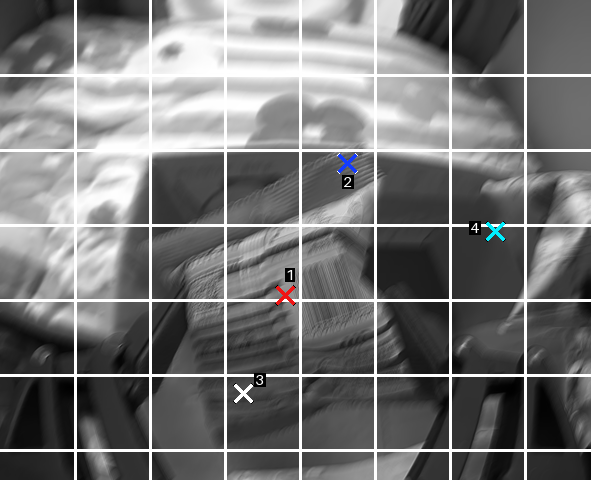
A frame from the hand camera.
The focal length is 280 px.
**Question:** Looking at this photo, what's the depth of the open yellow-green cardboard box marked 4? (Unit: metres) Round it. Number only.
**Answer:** 0.22

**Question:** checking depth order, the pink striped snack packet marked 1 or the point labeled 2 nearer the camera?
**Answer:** pink striped snack packet marked 1

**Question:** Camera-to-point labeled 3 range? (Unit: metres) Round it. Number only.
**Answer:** 0.09

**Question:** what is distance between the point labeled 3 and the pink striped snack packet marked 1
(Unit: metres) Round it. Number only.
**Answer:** 0.04

